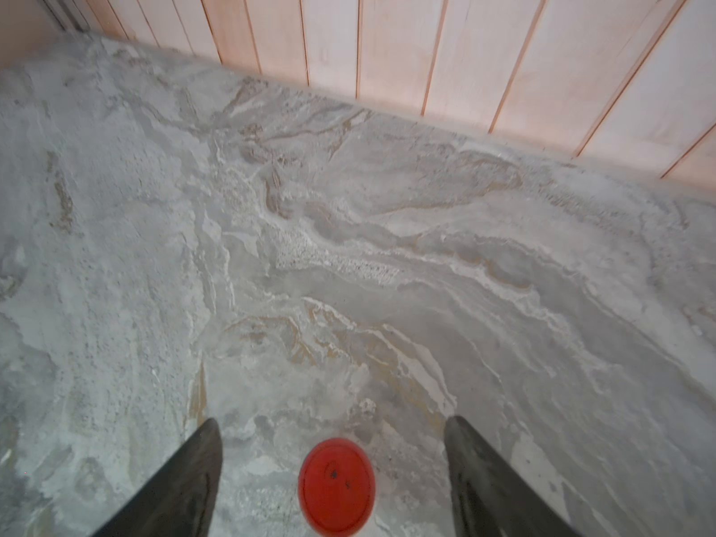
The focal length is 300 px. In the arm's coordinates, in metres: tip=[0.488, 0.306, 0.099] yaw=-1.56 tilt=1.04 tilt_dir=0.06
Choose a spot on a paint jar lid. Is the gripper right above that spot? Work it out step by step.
Paint jar lid: pixel (337, 476)
Spot straight below the gripper: (347, 446)
Gap right in the picture ≈ -0.004 m
Gap up in the picture ≈ -0.011 m
Picture right, in the arm's axes = (cos(yaw), sin(yaw)) = (cos(-1.56), sin(-1.56)) = (0.011, -1.000)
Picture up, in the arm's axes = (-sin(yaw), cos(yaw)) = (1.000, 0.011)
Move = gap right × picture right + gap up × picture up = -0.004 × (0.011, -1.000) + (-0.011) × (1.000, 0.011) = (-0.011, 0.004) m
New position = tip + move = (0.488, 0.306) + (-0.011, 0.004) = (0.477, 0.310) m
Length of the move = √((-0.011)² + 0.004²) = 0.012 m
Lined up (within 0.02 m)? 0.012 < 0.02, so yes
